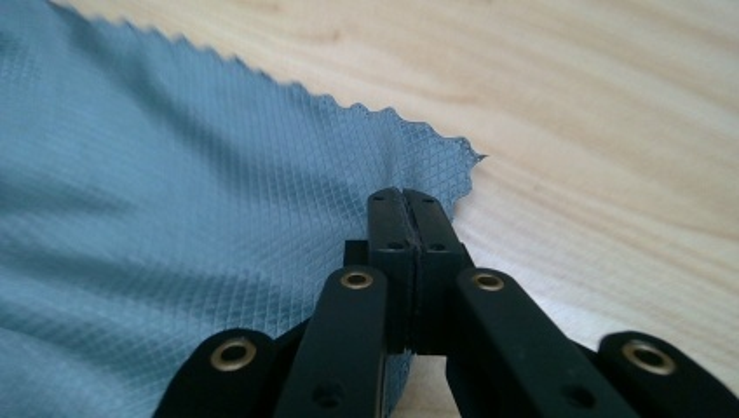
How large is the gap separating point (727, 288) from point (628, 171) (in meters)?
0.047

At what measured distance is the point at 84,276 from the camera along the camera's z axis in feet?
0.318

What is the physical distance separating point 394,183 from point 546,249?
0.181ft

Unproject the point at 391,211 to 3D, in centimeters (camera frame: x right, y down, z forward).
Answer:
(0.5, 0.1, 9.2)

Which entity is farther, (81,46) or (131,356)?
(81,46)

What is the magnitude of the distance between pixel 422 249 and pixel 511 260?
5.6 centimetres

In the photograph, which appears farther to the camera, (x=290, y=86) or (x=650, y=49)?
(x=650, y=49)

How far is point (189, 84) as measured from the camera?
5.60 inches

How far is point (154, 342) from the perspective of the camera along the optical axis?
90 mm

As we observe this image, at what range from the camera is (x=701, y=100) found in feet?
0.512

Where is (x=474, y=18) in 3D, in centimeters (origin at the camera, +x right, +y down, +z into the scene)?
(4.8, -8.7, 17.2)

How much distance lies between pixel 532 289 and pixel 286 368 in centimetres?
8.6

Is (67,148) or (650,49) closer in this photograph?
(67,148)

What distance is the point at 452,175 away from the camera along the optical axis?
0.388ft

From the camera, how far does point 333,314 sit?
0.062m

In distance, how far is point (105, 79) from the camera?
14.1 centimetres

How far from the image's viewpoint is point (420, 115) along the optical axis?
0.147 metres

